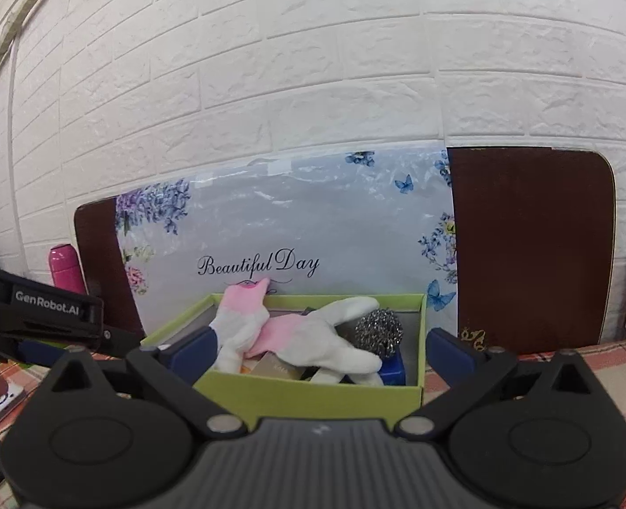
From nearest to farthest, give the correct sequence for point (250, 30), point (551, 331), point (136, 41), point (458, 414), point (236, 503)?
point (236, 503)
point (458, 414)
point (551, 331)
point (250, 30)
point (136, 41)

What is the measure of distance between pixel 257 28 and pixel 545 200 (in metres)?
0.394

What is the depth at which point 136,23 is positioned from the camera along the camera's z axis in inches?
15.01

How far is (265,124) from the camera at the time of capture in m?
0.370

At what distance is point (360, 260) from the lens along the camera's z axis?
0.354 meters

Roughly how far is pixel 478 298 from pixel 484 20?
320 mm

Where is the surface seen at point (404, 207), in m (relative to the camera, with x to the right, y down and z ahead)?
(0.094, -0.048, 0.327)

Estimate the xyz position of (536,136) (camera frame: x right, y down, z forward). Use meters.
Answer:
(0.246, -0.129, 0.282)

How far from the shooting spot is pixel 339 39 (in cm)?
31.8

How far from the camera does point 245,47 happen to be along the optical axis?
350 millimetres

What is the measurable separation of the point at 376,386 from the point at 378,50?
1.098ft

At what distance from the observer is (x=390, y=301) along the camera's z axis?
0.343m

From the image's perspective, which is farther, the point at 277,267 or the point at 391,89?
the point at 277,267

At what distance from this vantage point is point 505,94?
0.921ft

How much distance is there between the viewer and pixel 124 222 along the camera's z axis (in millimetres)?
444

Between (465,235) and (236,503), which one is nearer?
(236,503)

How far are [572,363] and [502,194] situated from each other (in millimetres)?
274

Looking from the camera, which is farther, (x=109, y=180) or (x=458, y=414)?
(x=109, y=180)

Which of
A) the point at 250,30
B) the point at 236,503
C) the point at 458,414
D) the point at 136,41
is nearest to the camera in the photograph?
the point at 236,503

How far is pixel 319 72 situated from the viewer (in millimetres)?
335

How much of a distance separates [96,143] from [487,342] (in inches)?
26.33

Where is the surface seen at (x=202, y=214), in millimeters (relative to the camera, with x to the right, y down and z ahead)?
(-140, -50, 398)

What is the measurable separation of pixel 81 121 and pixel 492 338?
2.433 ft
